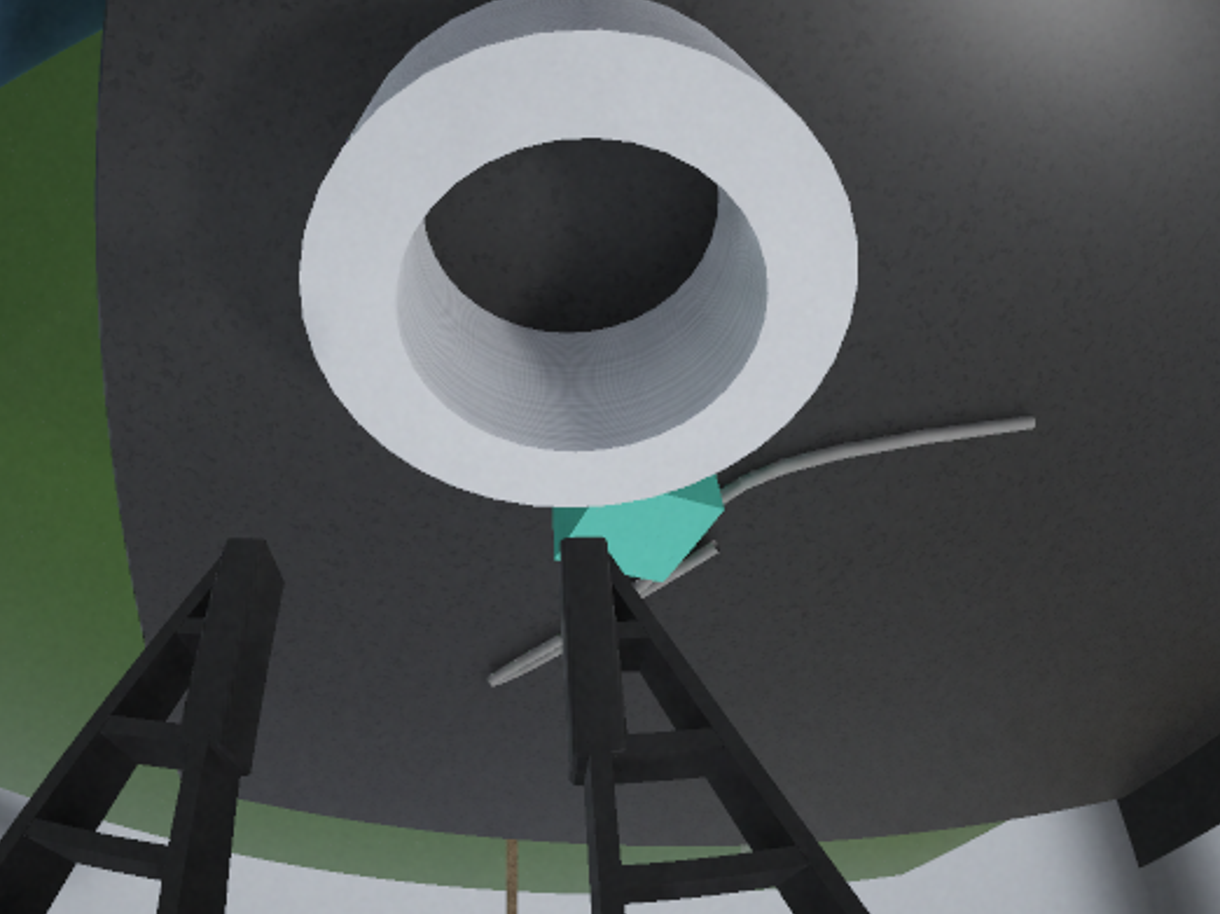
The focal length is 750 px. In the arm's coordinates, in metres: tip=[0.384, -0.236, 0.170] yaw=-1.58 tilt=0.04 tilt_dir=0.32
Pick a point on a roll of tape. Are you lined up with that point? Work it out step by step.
Roll of tape: pixel (597, 384)
Where the gripper would land: (463, 208)
Offset right in the image ≈ 0.034 m
Offset up in the image ≈ -0.039 m
Image right, in the arm's axes = (cos(yaw), sin(yaw)) = (cos(-1.58), sin(-1.58)) = (-0.009, -1.000)
Image up, in the arm's axes = (-sin(yaw), cos(yaw)) = (1.000, -0.009)
Move = offset right * image right + offset up * image up = 0.034 * (-0.009, -1.000) + (-0.039) * (1.000, -0.009) = (-0.039, -0.034) m
Goal = tip + move = (0.384, -0.236) + (-0.039, -0.034) = (0.345, -0.270) m
Length of the move = sqrt((-0.039)^2 + (-0.034)^2) = 0.052 m
Lined up (within 0.02 m)? 0.052 >= 0.02, so no
